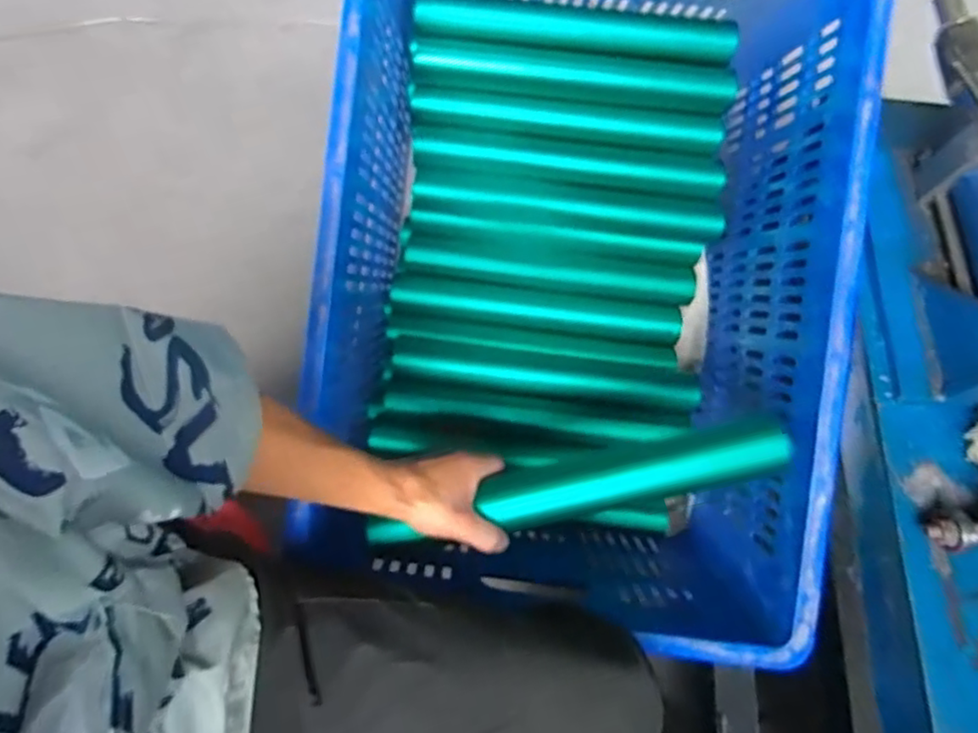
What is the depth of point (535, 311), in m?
0.778
